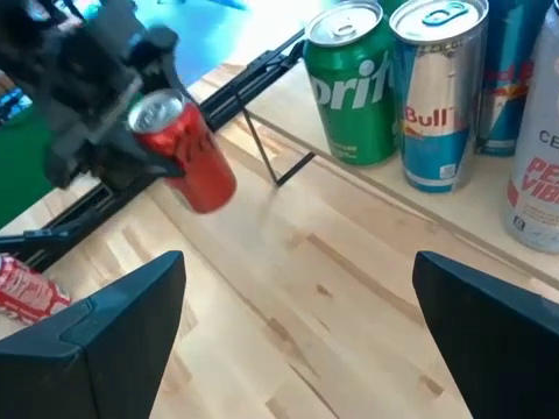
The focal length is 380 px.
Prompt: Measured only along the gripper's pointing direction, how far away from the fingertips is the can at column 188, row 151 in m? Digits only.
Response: 0.235

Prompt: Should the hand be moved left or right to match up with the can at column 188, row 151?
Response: left

